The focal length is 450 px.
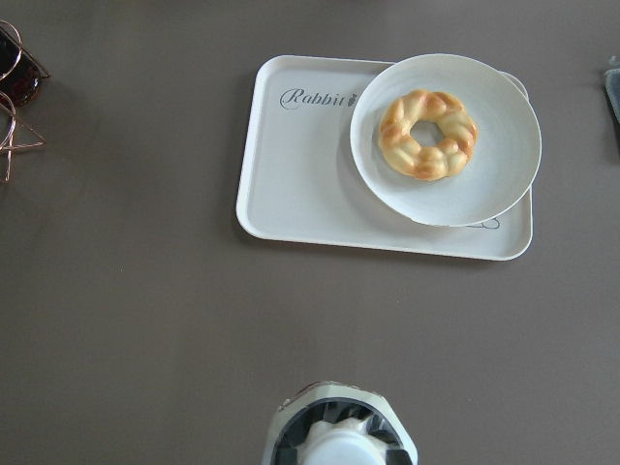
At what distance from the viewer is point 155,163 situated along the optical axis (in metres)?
0.51

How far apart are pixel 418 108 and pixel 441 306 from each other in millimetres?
210

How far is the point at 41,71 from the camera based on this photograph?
20.77 inches

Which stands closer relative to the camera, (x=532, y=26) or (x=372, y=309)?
(x=372, y=309)

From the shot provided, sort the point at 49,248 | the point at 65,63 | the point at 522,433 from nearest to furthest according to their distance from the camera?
the point at 522,433 → the point at 49,248 → the point at 65,63

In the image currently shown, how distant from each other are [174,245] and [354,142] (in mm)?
221

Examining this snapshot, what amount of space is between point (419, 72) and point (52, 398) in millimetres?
514

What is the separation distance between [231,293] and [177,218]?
0.334 feet

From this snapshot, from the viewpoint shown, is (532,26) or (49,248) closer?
(49,248)

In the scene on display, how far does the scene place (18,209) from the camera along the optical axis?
0.49 meters

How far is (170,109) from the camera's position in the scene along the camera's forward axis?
0.52 meters

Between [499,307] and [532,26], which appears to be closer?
[499,307]

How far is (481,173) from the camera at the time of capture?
0.49 metres

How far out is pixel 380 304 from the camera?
1.505ft

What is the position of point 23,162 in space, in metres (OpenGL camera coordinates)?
(-0.325, 0.083, -0.509)

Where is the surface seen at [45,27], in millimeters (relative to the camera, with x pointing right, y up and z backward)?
(-330, 258, -557)

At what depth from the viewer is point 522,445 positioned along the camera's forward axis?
0.42m

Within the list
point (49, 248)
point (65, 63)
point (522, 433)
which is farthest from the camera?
point (65, 63)

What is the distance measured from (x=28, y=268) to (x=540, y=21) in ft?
2.14

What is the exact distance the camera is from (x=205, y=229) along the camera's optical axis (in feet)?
1.59

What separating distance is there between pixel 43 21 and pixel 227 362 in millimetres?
480

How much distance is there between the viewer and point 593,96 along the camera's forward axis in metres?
0.52

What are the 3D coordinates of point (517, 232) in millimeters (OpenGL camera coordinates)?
(218, 3, -474)
